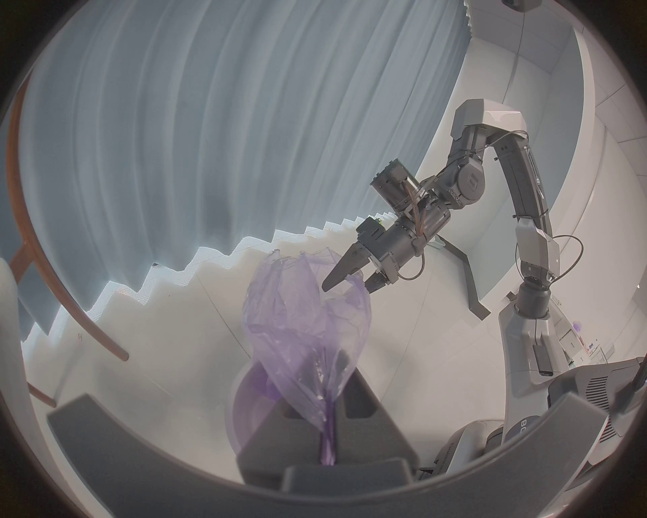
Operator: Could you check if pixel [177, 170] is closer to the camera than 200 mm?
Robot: no
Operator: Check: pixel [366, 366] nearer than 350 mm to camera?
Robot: no
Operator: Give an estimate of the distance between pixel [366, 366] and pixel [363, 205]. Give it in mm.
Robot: 1205
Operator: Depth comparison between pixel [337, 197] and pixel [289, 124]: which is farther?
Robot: pixel [337, 197]
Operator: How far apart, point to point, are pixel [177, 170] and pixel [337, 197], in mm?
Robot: 873
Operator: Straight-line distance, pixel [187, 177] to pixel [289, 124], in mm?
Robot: 386
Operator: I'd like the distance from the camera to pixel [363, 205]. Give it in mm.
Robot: 1399
